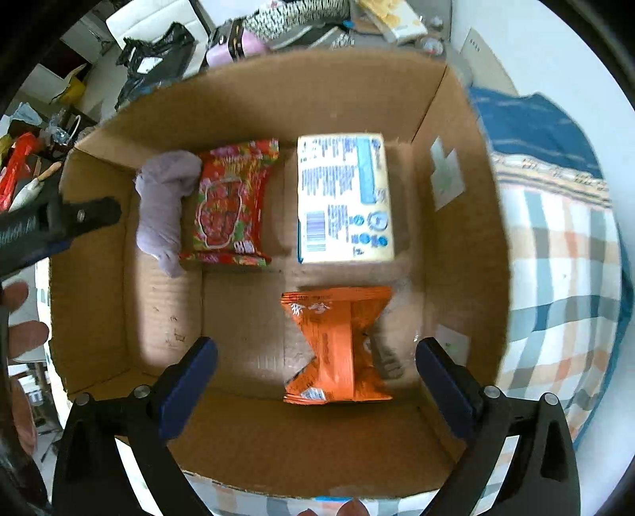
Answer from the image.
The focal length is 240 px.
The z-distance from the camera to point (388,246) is 14.5 cm.
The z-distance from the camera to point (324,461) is 12.2 cm.
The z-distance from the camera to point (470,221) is 11.6 cm.
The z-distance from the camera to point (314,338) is 14.7 cm.
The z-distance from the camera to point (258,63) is 10.4 cm.
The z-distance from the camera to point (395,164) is 19.1 cm.
